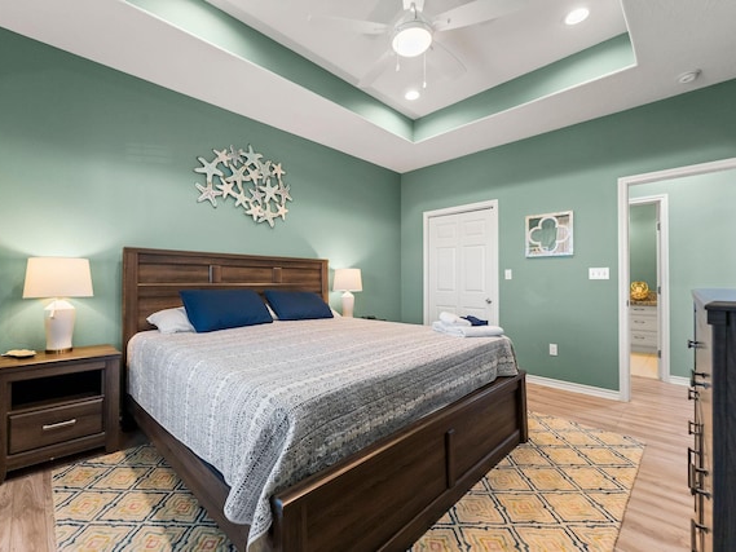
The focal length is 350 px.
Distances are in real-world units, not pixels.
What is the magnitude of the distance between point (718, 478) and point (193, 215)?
3351 millimetres

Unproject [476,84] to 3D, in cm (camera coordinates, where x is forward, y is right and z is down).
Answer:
(338, 103, -184)

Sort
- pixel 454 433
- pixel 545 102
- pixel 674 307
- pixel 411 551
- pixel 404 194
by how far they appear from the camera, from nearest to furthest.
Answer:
pixel 411 551 → pixel 454 433 → pixel 545 102 → pixel 674 307 → pixel 404 194

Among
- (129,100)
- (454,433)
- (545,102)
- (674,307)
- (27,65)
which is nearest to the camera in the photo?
(454,433)

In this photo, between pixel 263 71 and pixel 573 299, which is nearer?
pixel 263 71

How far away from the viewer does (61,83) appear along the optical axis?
2356mm

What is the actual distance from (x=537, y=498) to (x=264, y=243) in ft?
9.76

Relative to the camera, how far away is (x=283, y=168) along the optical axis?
368 centimetres

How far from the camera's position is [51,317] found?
2.11m

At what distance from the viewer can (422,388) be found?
5.47 feet

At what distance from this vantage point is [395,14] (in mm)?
2548

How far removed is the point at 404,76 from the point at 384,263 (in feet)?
7.78

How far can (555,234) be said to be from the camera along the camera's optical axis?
376 cm

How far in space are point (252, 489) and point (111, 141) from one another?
108 inches

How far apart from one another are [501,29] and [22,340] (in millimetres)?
4024

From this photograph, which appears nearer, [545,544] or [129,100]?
[545,544]

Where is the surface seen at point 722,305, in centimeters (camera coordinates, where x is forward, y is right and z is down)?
(78, 76, 6)

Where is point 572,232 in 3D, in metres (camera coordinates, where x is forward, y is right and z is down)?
(3.64, 2.08, -0.45)

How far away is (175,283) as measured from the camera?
111 inches

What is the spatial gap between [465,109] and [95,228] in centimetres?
351

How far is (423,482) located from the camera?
158 centimetres

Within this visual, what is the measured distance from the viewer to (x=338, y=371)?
1.49 metres

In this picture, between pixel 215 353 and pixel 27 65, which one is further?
pixel 27 65
